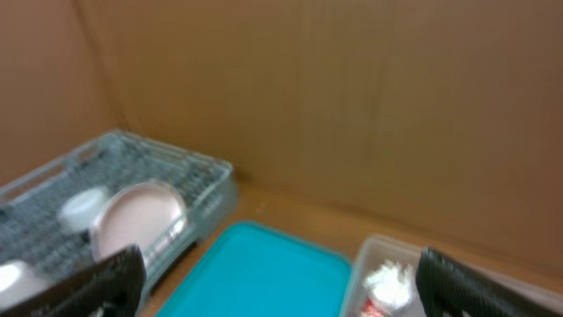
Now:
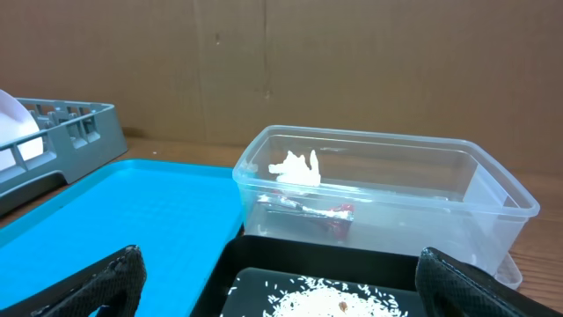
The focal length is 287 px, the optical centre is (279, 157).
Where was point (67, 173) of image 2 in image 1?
[198, 239]
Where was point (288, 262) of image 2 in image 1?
out of view
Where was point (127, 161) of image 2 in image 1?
[241, 226]
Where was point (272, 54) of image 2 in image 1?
[375, 142]
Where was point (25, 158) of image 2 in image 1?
[173, 237]
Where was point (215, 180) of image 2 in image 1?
[314, 259]
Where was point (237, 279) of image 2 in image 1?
out of view
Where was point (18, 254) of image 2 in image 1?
out of view
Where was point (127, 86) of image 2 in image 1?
[238, 144]
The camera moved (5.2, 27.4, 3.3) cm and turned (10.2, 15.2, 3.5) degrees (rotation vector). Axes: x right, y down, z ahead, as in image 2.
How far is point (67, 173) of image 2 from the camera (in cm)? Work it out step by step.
Match in image 1: (198, 239)
Lens distortion: small
Corrected for the turn = (198, 239) rotated by (-10.2, -15.2, -3.5) degrees = (104, 322)
Shift in y = 322 − 173 = 149 px
Pixels from centre = 322 − 157 = 165 px
Depth = (focal length × move down − pixels from centre × move ahead) ÷ shift = (287 × 27.4 − 165 × 3.3) ÷ 149 = (7863.8 − 544.5) ÷ 149 = 7319.3 ÷ 149 = 49.1 cm
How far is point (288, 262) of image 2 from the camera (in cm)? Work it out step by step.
Match in image 1: out of view, so can't triangulate
Depth ≈ 32.3 cm
